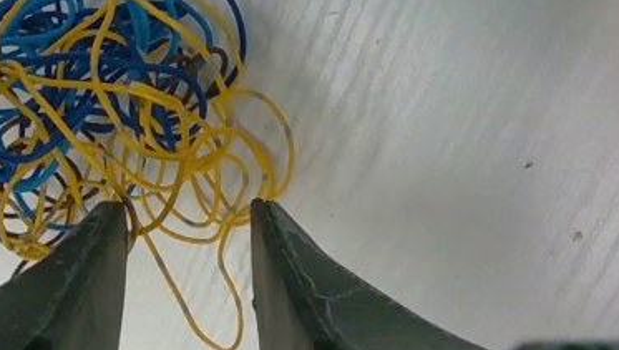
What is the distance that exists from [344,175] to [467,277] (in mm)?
42

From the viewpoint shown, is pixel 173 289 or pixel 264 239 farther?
pixel 173 289

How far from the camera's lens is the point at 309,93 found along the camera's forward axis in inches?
8.22

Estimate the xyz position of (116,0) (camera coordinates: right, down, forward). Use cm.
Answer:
(-5.1, -4.6, 18.2)

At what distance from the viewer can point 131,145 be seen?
0.18 meters

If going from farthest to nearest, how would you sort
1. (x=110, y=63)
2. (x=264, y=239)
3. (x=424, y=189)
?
(x=424, y=189)
(x=110, y=63)
(x=264, y=239)

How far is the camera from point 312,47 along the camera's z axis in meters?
0.21

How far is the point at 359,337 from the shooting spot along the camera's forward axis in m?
0.08

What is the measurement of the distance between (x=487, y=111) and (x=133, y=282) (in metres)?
0.12

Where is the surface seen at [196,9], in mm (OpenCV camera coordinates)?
(-34, -50, 212)

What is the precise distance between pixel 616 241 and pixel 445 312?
0.151 feet

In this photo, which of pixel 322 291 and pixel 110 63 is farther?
pixel 110 63

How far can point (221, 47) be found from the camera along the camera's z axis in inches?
8.36

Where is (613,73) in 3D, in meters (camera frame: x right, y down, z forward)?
(0.072, -0.025, 0.186)

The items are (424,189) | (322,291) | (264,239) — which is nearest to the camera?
(322,291)

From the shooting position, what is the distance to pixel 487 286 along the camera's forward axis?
0.20 metres

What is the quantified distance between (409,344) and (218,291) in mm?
153

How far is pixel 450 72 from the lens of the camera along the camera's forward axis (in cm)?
19.7

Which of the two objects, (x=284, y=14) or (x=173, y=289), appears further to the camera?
(x=173, y=289)

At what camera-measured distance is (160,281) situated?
23.1 centimetres

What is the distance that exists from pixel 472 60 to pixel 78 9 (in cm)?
10.7

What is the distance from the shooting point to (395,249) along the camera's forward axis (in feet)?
0.68

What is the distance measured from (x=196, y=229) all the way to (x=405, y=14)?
90mm
